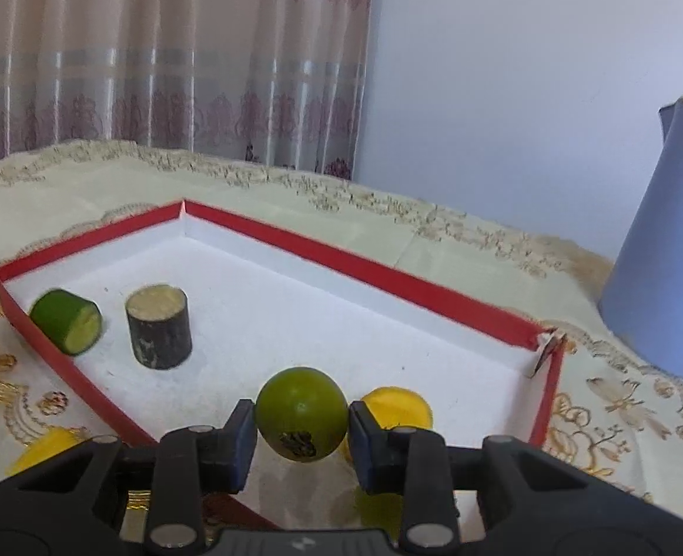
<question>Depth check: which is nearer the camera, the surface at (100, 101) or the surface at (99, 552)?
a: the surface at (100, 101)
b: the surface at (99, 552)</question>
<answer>b: the surface at (99, 552)</answer>
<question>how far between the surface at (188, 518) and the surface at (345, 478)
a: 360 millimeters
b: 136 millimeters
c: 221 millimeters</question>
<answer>b: 136 millimeters</answer>
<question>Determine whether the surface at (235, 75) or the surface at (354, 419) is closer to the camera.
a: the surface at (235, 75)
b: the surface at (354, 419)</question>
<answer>b: the surface at (354, 419)</answer>
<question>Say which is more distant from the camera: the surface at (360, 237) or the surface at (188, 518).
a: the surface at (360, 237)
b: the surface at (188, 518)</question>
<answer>a: the surface at (360, 237)</answer>
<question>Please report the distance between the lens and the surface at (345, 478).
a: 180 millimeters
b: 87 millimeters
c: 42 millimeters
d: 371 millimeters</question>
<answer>a: 180 millimeters</answer>
